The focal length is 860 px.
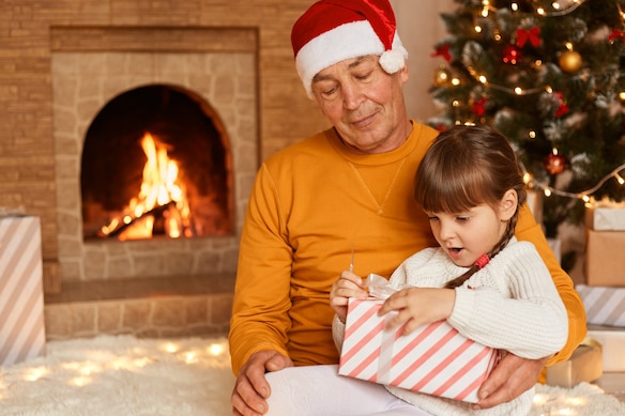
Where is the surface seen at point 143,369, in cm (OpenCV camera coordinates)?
(-55, 52, 278)

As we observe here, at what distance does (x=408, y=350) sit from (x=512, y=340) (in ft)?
0.62

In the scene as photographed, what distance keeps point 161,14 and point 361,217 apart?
1947mm

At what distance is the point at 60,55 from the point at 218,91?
0.69 m

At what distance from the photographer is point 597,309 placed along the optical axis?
2785 millimetres

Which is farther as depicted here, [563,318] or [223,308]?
[223,308]

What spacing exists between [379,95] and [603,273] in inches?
49.7

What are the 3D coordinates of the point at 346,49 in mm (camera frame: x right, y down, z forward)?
(74, -349, 1894)

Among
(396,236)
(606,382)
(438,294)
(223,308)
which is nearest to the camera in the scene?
(438,294)

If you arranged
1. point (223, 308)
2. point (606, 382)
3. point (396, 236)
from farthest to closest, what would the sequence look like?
point (223, 308), point (606, 382), point (396, 236)

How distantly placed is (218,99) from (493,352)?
2449 millimetres

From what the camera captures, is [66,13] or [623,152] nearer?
[623,152]

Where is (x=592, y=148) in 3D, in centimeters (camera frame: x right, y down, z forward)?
(100, -21, 306)

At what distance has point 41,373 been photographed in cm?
277

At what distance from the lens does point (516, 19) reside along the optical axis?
10.0 ft

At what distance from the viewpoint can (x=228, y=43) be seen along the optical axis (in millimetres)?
3774

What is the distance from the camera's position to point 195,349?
10.0ft

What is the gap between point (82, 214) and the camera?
12.8 ft

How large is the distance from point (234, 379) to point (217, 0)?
5.68 ft

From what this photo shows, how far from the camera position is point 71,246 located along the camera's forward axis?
3691 millimetres

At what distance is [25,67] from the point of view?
3.49m

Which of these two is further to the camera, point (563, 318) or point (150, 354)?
point (150, 354)

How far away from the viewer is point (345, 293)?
1.64 meters
